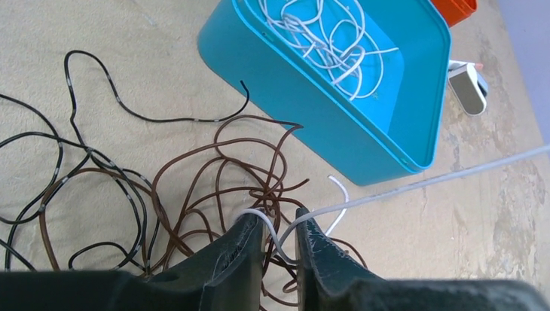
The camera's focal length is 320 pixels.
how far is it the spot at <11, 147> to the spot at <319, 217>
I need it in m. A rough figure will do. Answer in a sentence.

As the crow flies, the spot at <11, 147> to the spot at <319, 217> is 0.18 m.

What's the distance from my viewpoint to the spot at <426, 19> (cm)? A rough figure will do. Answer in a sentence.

The distance between the lens and the spot at <426, 19> is 32 cm.

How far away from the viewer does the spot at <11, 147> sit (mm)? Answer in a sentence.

Relative to the camera, the spot at <11, 147> sits at a depth of 155 mm.

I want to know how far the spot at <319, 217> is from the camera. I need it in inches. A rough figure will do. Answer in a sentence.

In this image, the depth of the spot at <319, 217> is roughly 9 in.

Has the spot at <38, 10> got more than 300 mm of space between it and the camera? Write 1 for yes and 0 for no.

0

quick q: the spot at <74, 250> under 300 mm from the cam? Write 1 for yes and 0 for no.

1

